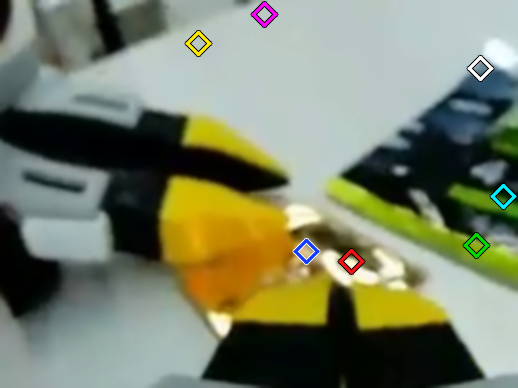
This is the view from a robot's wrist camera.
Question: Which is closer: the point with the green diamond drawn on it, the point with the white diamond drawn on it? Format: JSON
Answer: {"estimate": "point with the green diamond drawn on it"}

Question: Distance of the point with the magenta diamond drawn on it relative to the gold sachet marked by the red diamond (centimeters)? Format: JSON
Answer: {"estimate_cm": 39.7}

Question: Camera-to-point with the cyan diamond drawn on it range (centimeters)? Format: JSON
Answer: {"estimate_cm": 13.7}

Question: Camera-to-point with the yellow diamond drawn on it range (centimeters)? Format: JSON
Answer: {"estimate_cm": 41.8}

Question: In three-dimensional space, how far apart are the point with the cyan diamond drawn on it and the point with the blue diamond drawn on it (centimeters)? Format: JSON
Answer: {"estimate_cm": 7.8}

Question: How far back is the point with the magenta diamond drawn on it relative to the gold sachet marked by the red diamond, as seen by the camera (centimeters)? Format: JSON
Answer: {"estimate_cm": 31.7}

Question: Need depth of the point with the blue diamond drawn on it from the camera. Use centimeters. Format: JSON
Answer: {"estimate_cm": 15.0}

